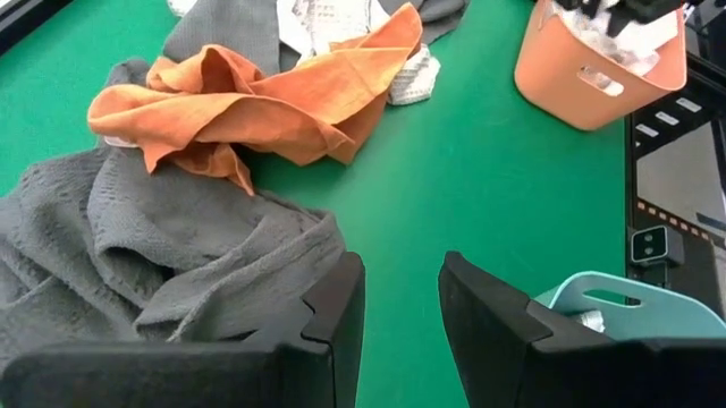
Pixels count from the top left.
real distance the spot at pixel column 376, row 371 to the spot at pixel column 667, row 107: 682 millimetres
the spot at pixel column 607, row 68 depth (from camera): 420 millimetres
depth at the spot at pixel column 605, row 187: 512 millimetres
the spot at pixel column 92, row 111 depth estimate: 274 millimetres
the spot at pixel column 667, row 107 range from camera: 636 millimetres
